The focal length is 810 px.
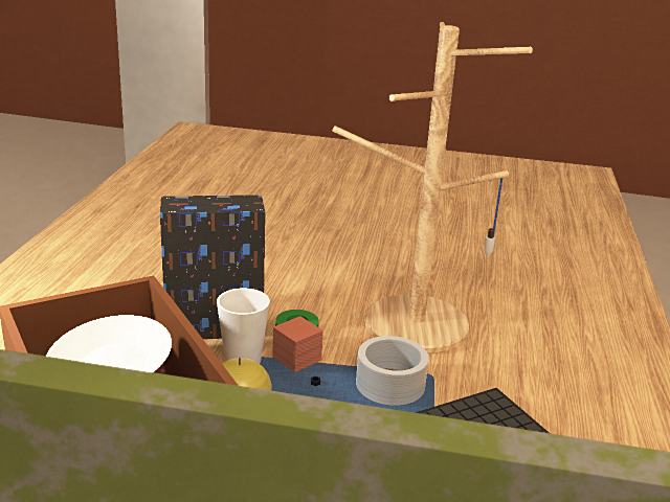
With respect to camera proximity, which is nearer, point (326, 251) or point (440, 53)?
point (440, 53)

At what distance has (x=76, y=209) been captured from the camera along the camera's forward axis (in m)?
1.59

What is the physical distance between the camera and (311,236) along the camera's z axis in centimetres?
153.0

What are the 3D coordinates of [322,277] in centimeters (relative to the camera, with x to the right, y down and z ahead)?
(-2.1, 4.6, 138.4)

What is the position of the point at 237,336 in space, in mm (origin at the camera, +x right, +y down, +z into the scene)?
(-132, 115, 1092)

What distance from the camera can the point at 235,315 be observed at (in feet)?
3.52

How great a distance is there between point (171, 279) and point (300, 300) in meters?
0.25

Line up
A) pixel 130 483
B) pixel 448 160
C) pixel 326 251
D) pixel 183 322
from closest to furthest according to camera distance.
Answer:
pixel 130 483 → pixel 183 322 → pixel 326 251 → pixel 448 160

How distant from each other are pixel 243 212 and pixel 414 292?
0.29m

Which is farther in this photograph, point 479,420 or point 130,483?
point 479,420

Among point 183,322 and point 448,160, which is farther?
point 448,160

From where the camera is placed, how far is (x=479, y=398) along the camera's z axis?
1.06m

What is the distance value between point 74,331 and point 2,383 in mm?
695

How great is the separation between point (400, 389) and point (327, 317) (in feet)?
0.79

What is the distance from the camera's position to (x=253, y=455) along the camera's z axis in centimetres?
31.3

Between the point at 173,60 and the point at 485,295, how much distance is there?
1.20 m

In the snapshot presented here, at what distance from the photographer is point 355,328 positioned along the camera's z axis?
1239mm

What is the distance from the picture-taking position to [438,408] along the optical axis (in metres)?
1.04

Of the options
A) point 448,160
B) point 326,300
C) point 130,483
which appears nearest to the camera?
point 130,483

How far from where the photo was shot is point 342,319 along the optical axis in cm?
126.3

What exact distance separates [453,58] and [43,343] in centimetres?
65.2

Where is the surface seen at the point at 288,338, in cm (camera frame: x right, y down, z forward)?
(-6.4, 12.0, 111.4)

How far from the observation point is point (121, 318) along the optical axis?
1.01 meters
